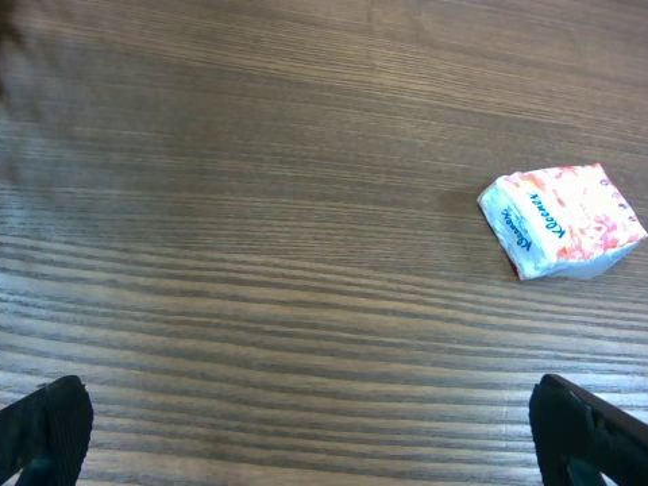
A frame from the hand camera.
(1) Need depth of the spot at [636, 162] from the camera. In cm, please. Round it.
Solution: Estimated at 31 cm.
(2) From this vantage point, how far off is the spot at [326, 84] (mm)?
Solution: Looks like 272 mm.
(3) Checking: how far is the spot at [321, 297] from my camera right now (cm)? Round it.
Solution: Roughly 21 cm.
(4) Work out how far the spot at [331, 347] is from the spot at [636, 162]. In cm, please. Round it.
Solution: It's about 26 cm.
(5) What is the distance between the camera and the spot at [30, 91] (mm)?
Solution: 225 mm from the camera.
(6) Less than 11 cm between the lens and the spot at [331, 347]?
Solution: No.
